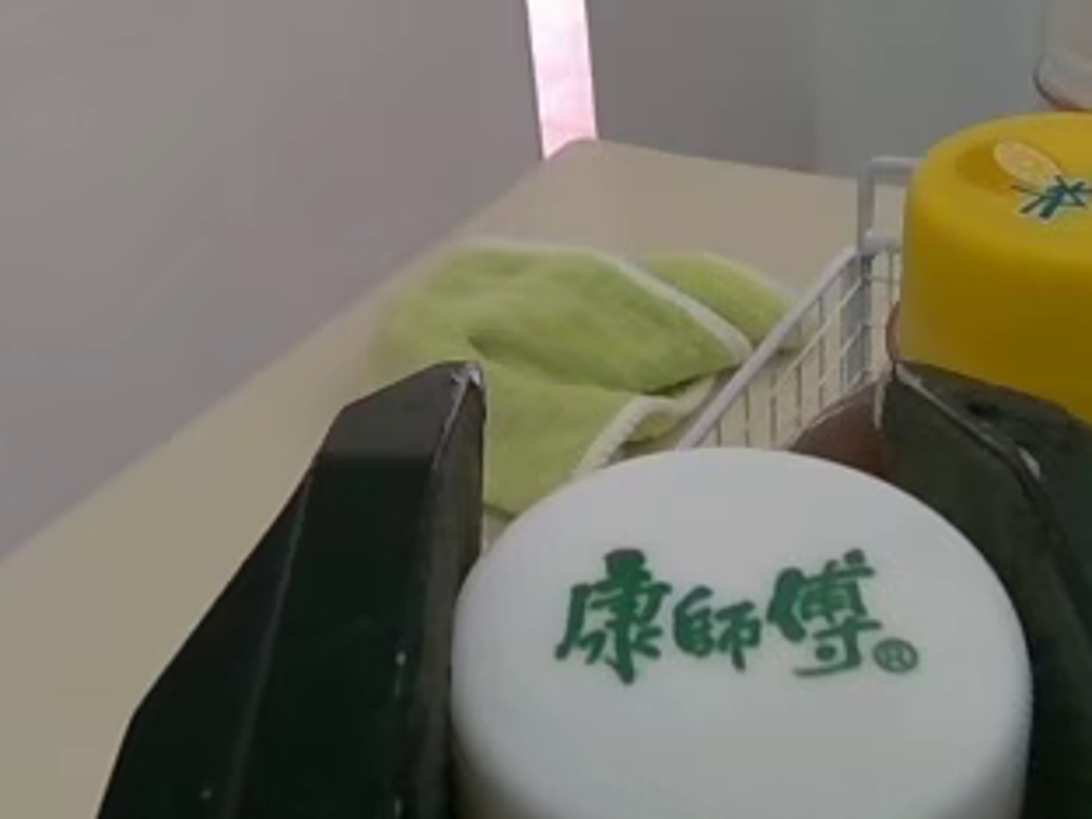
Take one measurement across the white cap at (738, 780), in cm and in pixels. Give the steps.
True span ≈ 2.7 cm
Opposite edges: (460, 780), (1023, 780)
Span in the image = 1023 − 460 = 563 px
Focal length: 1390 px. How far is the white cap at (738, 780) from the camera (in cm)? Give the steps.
Depth = focal length × true span ÷ span in the image = 1390 × 2.7 ÷ 563 = 6.7 cm
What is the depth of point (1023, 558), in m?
0.07
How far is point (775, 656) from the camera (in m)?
0.07
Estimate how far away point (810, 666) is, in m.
0.07
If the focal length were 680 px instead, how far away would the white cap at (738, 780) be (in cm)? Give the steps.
Depth = focal length × true span ÷ span in the image = 680 × 2.7 ÷ 563 = 3.3 cm
